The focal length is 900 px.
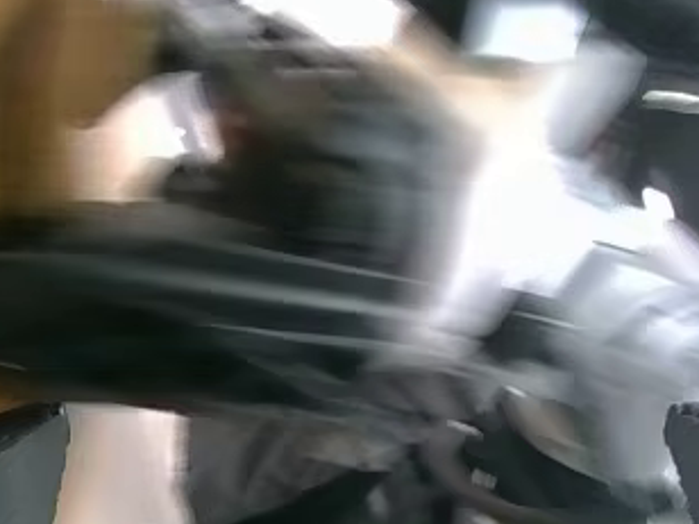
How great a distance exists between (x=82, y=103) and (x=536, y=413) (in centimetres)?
18.2

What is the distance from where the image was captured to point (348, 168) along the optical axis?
0.146 m

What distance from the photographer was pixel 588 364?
0.231 metres

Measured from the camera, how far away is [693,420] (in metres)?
0.098

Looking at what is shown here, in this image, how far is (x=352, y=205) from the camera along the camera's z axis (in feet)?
0.468

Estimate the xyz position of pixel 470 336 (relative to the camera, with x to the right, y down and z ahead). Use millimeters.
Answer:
(24, 16, 183)

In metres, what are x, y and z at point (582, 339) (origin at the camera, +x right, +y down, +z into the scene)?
(0.057, 0.020, 0.225)

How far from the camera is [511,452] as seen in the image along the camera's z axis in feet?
0.939

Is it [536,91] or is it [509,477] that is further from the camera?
[509,477]

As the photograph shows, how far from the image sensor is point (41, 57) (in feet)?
0.354

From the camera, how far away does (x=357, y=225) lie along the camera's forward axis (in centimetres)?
14.2

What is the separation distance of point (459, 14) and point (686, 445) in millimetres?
84

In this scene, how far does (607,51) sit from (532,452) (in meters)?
0.148

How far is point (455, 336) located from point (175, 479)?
0.578 ft

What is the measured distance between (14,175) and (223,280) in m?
0.029

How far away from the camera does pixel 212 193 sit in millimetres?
146

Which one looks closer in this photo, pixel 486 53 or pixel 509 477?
pixel 486 53

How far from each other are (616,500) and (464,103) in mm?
160

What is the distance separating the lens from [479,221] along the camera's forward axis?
16.4cm

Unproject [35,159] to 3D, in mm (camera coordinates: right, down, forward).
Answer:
(-39, -13, 110)
